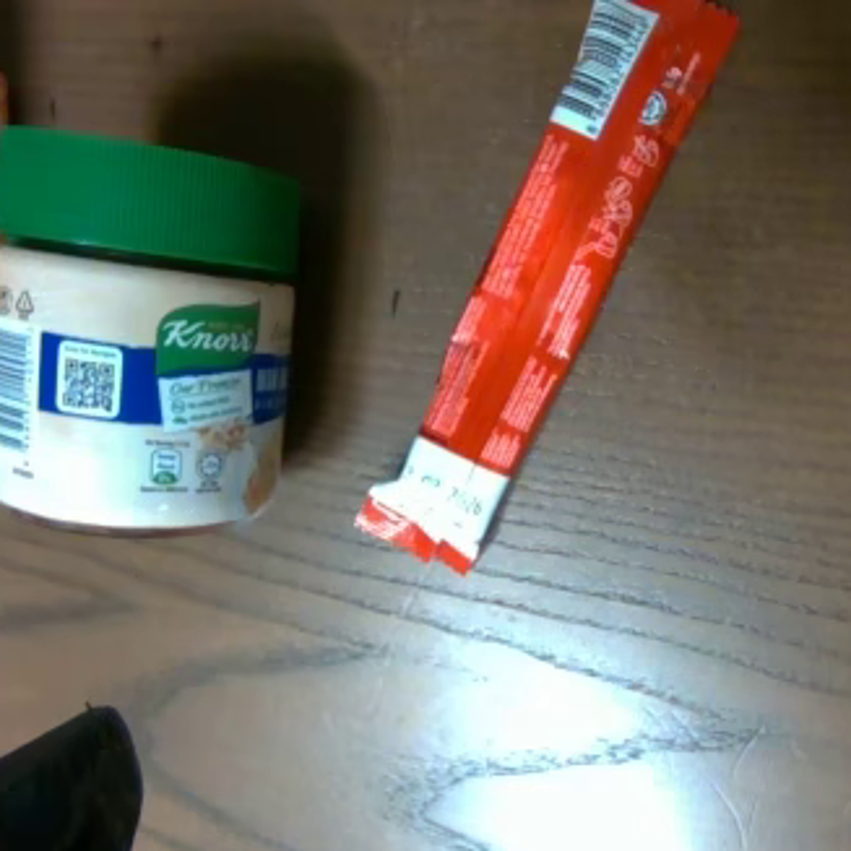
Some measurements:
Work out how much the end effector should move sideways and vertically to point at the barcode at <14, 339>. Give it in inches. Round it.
left: 4 in, then up: 1 in
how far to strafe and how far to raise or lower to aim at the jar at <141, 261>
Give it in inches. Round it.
left: 3 in, then up: 1 in
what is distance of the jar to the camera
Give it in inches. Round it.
roughly 7 in
